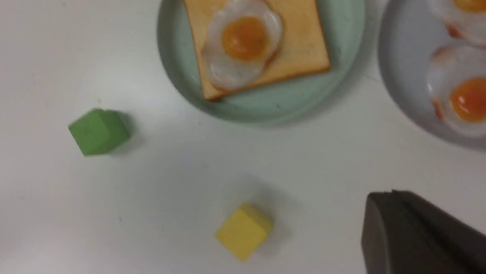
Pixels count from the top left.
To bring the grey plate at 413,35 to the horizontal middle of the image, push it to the left.
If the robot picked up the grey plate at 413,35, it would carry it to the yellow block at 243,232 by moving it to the left in the frame.
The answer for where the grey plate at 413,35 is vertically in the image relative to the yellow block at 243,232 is up.
